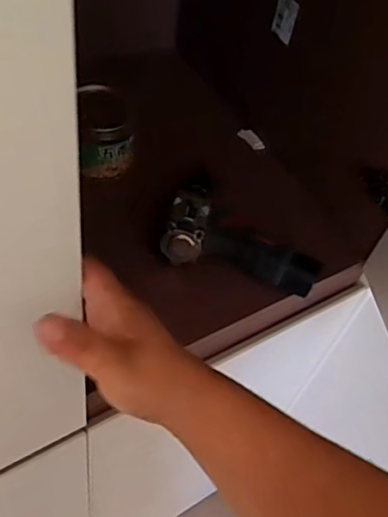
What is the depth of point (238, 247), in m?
0.656
